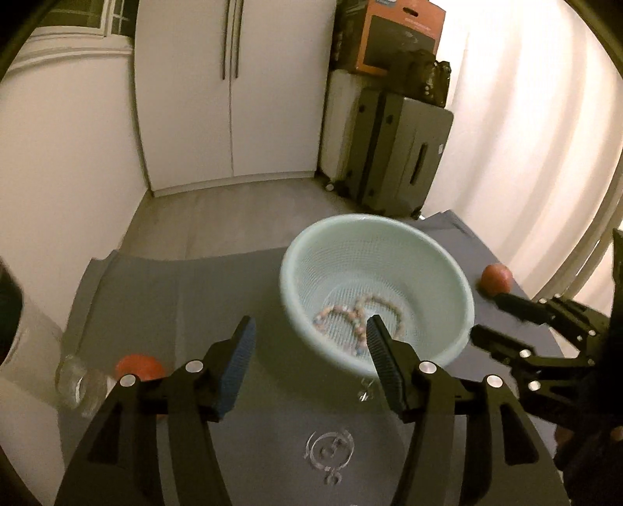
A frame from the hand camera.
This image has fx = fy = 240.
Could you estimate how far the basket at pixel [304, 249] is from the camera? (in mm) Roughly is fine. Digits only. 257
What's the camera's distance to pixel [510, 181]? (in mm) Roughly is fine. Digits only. 658
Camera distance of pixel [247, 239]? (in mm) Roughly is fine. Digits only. 985
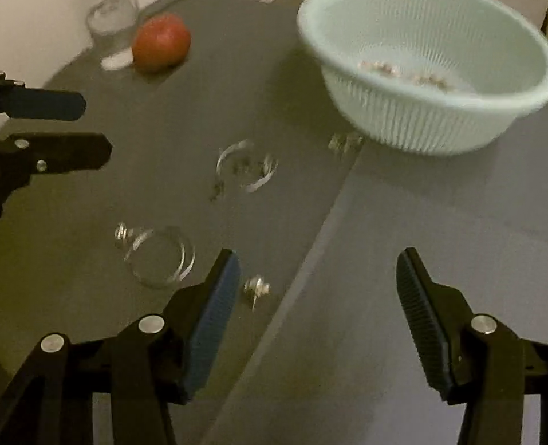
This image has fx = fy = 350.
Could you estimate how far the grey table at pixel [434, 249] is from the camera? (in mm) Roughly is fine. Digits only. 194
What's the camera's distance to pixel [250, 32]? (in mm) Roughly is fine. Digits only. 352
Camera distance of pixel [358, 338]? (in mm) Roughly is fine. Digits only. 173
